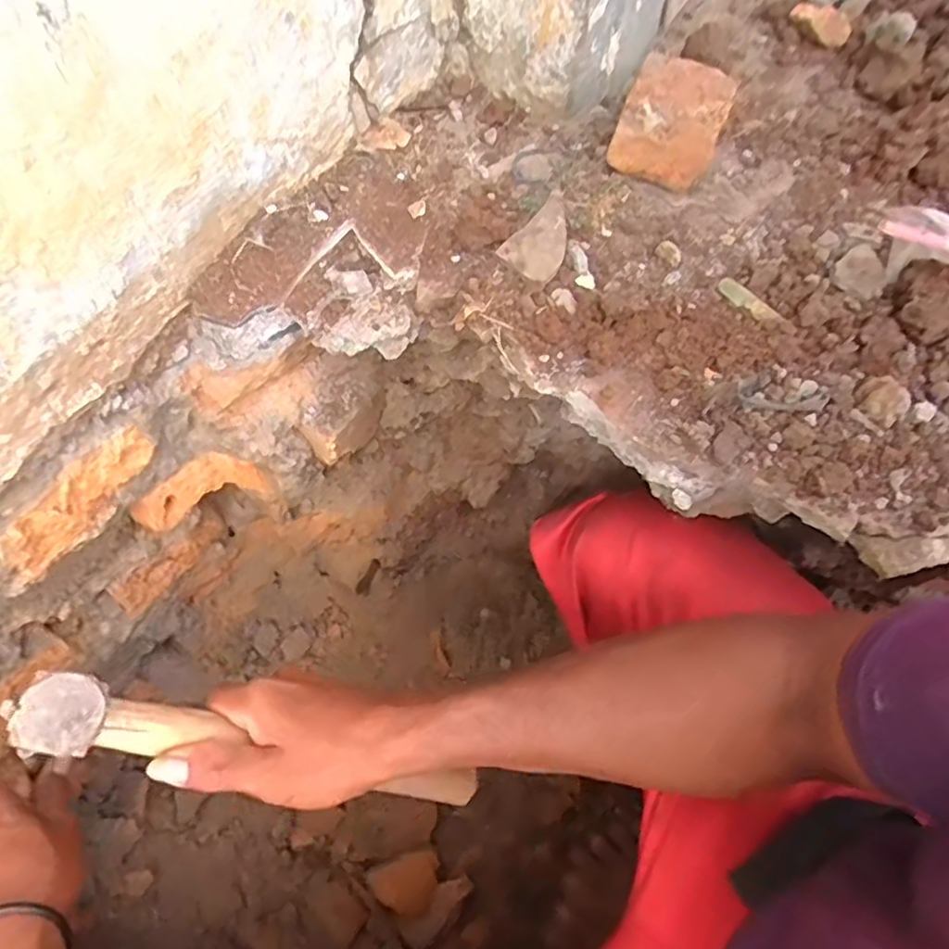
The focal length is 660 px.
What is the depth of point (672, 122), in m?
0.434
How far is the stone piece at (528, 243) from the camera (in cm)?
42.3
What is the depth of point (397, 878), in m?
0.612
